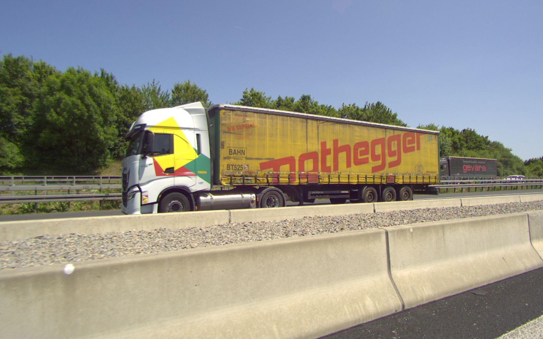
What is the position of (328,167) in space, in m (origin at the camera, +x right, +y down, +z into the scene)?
(2.52, -0.07, 14.14)

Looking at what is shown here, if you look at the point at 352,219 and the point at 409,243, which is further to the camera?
the point at 352,219

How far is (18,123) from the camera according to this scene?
32.7 meters

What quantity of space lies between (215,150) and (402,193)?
10.7 metres

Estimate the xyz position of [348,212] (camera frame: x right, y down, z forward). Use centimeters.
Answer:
(163, 87, 682)

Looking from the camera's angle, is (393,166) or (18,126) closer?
(393,166)

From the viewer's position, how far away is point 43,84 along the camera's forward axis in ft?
104

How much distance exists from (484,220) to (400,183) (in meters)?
12.7

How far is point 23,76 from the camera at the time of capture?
33490mm

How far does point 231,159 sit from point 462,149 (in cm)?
8140

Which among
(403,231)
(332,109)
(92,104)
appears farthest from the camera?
(332,109)

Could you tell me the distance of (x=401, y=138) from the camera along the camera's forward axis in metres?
17.0

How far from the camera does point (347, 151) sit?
48.7 feet

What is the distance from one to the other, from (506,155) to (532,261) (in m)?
93.5

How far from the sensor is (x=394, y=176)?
54.4ft

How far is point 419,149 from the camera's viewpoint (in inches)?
697

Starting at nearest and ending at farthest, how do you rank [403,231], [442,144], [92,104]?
1. [403,231]
2. [442,144]
3. [92,104]

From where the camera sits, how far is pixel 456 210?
7.41m

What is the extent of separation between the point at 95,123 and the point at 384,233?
3344 cm

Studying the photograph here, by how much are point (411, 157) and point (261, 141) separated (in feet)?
30.4

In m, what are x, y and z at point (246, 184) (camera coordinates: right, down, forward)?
(-0.94, 0.54, 11.84)

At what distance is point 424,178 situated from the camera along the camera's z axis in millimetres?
17889

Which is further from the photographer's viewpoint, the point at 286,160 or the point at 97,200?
the point at 97,200
